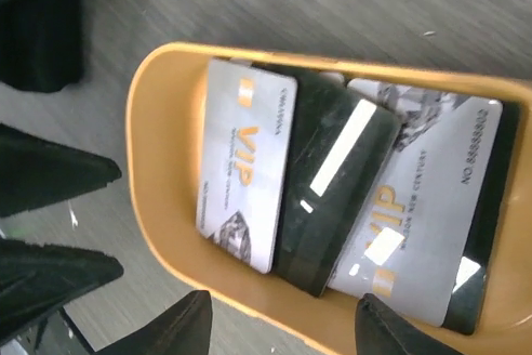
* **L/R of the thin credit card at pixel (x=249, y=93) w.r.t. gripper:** left
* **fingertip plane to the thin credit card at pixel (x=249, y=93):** 89 mm
